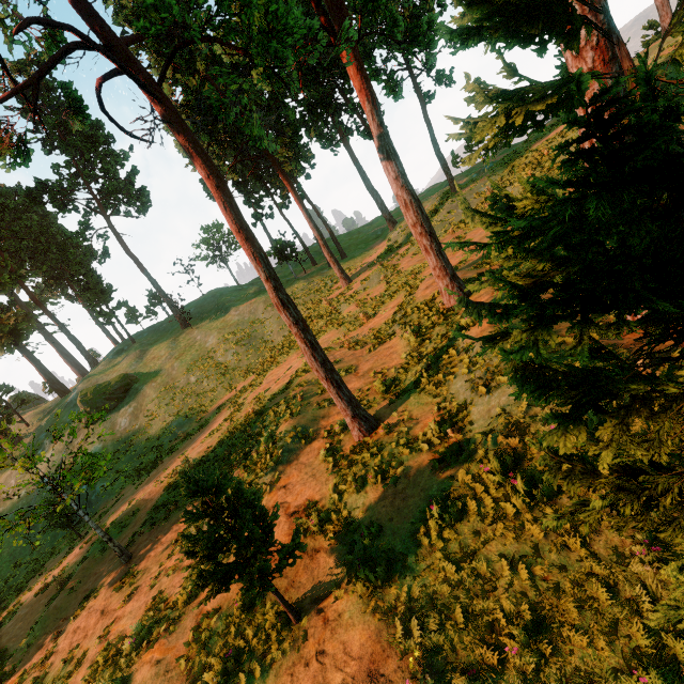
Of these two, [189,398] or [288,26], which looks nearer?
[288,26]

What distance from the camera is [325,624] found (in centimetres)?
617

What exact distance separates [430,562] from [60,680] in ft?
45.2

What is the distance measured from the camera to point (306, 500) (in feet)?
31.5

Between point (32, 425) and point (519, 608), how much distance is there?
62.1 m

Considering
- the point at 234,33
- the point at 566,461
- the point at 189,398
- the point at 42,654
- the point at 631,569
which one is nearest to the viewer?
the point at 566,461

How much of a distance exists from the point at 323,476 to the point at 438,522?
4.56m

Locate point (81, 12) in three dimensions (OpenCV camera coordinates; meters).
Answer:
(-5.60, -7.10, 7.36)

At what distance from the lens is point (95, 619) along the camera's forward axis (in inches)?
505

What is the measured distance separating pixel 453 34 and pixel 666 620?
12.2ft

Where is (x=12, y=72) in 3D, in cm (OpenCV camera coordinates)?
(-3898, -3191, 4044)

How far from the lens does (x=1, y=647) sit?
1642 centimetres

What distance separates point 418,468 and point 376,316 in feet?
45.4

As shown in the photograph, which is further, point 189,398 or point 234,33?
point 189,398

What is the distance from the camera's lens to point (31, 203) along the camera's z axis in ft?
136

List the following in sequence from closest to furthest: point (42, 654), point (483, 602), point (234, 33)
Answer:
point (483, 602), point (234, 33), point (42, 654)

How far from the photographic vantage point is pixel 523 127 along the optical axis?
237 cm

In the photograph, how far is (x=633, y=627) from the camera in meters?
3.79

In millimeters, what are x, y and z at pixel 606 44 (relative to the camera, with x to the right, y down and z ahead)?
(4200, -4726, 5430)

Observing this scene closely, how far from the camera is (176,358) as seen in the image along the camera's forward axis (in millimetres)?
38812

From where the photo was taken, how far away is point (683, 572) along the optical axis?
7.61ft

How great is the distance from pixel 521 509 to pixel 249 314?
124 feet

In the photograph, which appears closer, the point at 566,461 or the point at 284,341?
the point at 566,461
